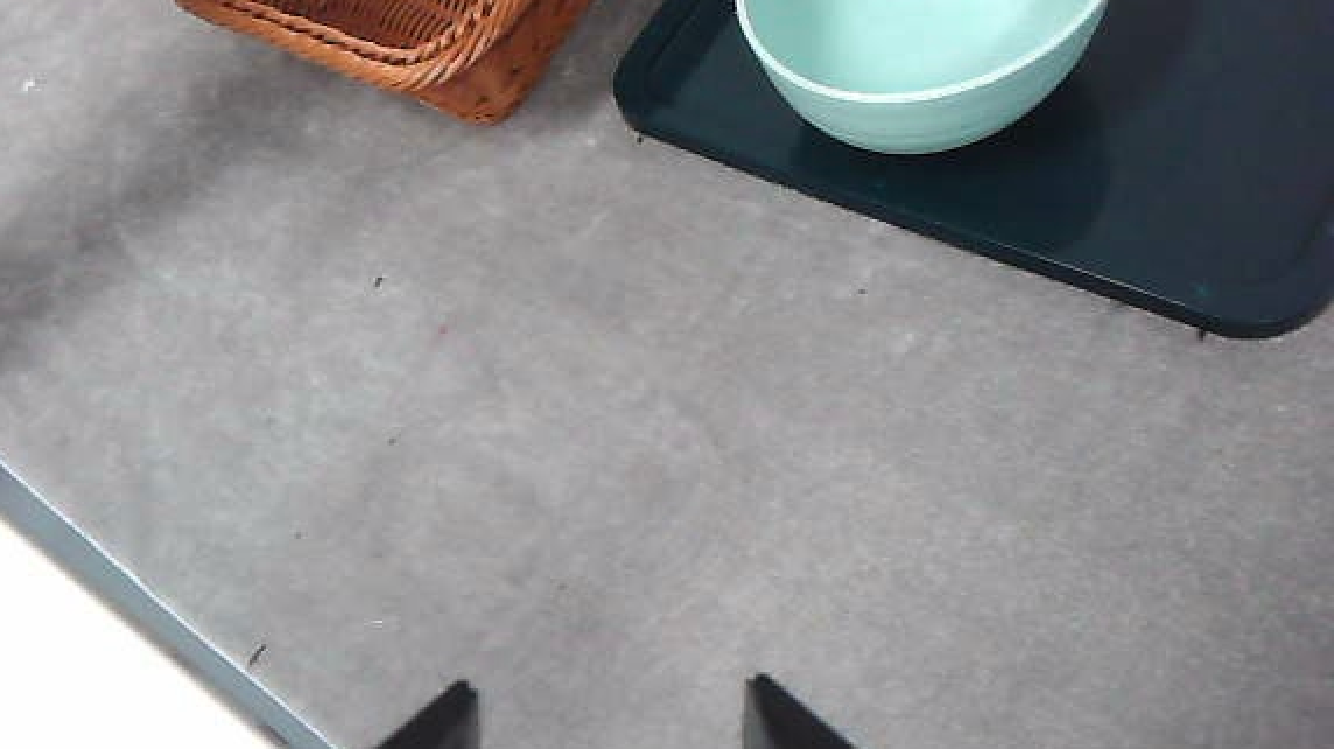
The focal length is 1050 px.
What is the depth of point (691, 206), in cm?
39.9
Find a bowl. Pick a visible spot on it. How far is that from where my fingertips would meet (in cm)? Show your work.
Where the fingertips would meet: at (614, 714), depth ~ 12.3 cm
Bowl: at (927, 12), depth ~ 38.7 cm
Ahead = object depth - fingertip depth = 38.7 - 12.3 = 26.4 cm
Right of the fingertips ~ 11.6 cm
Down from the fingertips ~ -19.4 cm
Straight-line distance = sqrt(ahead**2 + right**2 + down**2) = sqrt(26.4**2 + 11.6**2 + (-19.4)**2) = 34.8 cm
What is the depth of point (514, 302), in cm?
40.8
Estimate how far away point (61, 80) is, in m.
0.576
